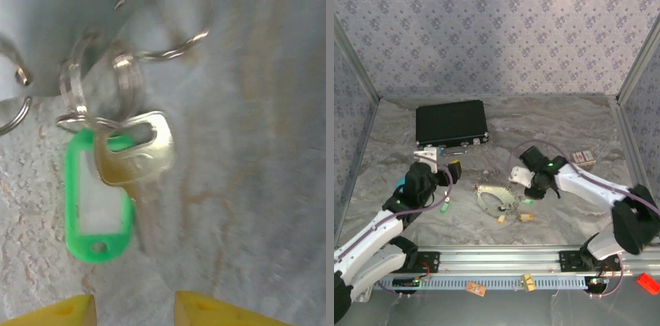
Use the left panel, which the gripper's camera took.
Before approaching the green-tagged key near (98, 208), the arm must first move 0.012 m left and 0.023 m up.
